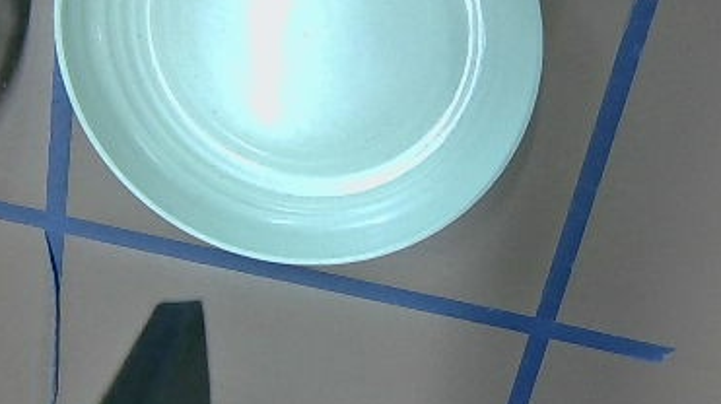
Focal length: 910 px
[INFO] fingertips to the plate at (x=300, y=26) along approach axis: 9.2 in
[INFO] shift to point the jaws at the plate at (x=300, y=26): left by 2.5 in, up by 0.9 in
